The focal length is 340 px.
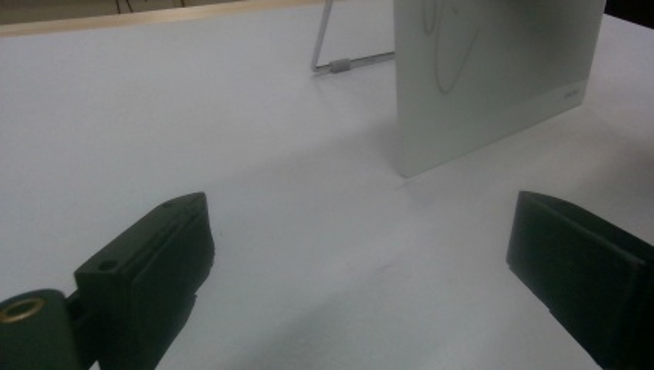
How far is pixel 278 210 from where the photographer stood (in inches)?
7.23

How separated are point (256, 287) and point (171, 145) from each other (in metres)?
0.117

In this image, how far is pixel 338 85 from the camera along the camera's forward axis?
287 mm

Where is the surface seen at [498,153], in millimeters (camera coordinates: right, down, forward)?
(124, -22, 237)

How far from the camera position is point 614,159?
0.243m

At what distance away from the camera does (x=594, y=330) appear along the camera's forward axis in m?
0.070

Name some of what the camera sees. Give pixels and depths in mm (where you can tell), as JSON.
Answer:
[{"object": "wire stand leg", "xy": [343, 63]}, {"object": "board", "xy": [509, 93], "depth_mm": 236}]

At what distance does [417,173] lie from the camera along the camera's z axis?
8.38 inches

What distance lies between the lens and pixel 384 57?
32.7 centimetres

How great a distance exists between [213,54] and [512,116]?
263 mm

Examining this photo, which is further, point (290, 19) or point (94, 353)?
point (290, 19)

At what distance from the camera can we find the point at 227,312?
0.464 ft

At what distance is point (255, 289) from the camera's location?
0.150 meters

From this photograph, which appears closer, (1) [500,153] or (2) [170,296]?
(2) [170,296]

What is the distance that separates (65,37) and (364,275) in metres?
0.354

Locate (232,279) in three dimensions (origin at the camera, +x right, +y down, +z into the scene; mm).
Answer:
(-43, 44, 152)

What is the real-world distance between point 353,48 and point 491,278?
26.4 centimetres

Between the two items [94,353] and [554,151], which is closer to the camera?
[94,353]
